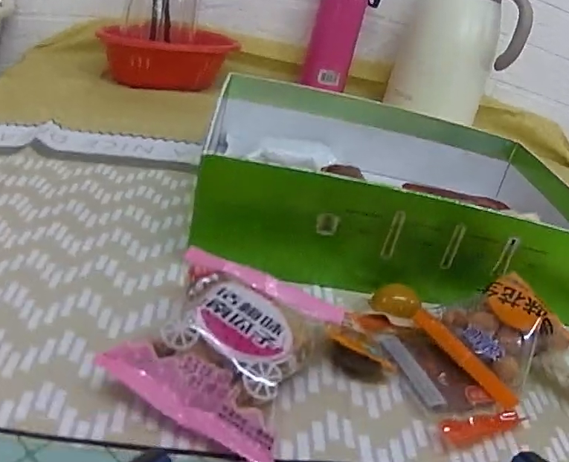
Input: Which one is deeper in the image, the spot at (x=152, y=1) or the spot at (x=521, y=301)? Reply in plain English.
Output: The spot at (x=152, y=1) lies farther out.
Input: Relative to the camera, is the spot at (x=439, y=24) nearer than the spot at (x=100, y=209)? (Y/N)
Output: N
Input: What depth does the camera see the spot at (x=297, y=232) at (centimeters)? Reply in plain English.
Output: Roughly 30.3 centimeters.
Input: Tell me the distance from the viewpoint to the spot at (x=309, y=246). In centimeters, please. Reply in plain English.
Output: Maybe 30.8 centimeters.
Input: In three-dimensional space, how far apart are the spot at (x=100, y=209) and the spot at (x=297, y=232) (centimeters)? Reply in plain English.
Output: Around 14.0 centimeters.
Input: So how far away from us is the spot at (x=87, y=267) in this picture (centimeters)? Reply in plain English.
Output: The spot at (x=87, y=267) sits about 29.3 centimeters away.
